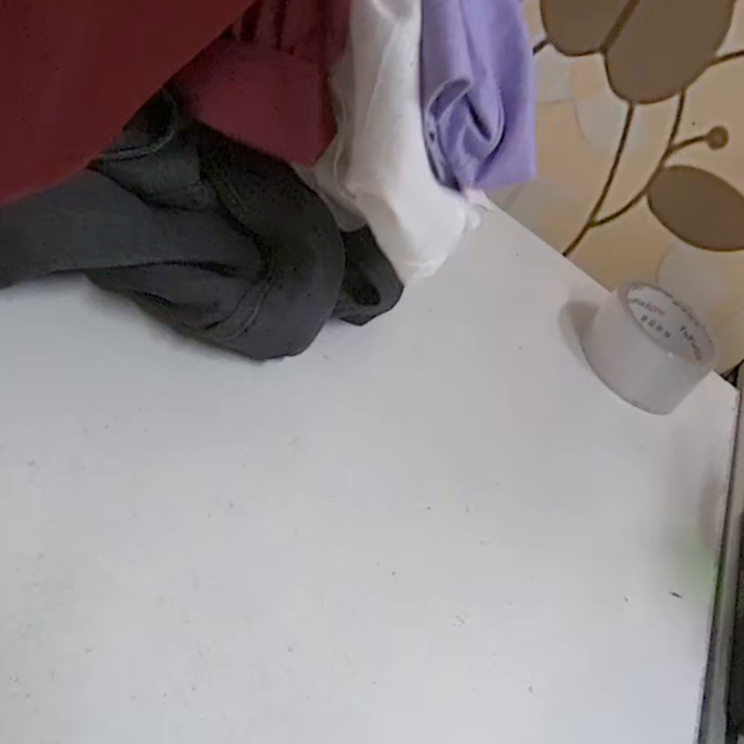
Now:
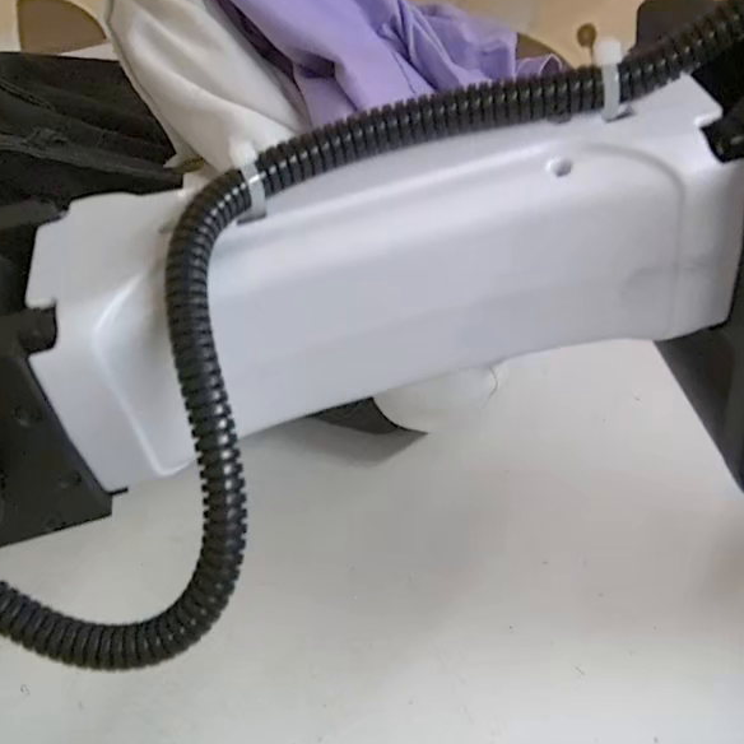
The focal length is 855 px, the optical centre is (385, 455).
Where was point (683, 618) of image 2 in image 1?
[557, 568]
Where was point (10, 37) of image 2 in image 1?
out of view
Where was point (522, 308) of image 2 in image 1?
moved
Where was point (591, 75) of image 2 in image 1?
moved
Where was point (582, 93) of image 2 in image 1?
moved
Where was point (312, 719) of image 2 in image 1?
[185, 666]
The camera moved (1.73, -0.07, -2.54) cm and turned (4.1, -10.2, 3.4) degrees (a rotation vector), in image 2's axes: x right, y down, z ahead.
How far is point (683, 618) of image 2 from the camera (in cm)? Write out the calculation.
In image 1: (557, 568)
Lens distortion: small, but non-square pixels can throw off triangulation
Depth ~ 46.1 cm
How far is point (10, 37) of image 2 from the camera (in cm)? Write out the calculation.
In image 1: out of view, so can't triangulate
Depth ~ 65.9 cm
